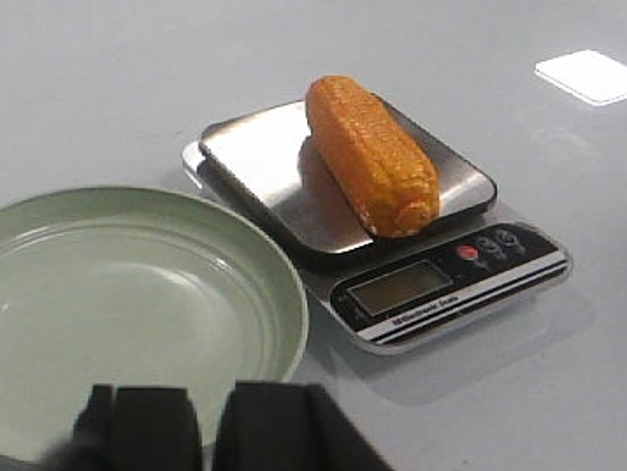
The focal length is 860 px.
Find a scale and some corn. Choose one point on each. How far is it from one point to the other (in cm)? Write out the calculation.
Scale: pixel (396, 294), depth ~ 44.1 cm
Corn: pixel (385, 173), depth ~ 43.5 cm
Difference in the image plane ~ 6.2 cm
Depth difference = 44.1 - 43.5 = 0.6 cm
Distance = sqrt(difference in the image plane**2 + depth difference**2) = sqrt(6.2**2 + 0.6**2) = 6.2 cm
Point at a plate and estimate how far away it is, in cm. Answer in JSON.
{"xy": [72, 290], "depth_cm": 45.8}
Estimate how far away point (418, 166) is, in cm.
43.8
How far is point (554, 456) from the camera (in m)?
0.397
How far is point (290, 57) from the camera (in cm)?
70.2
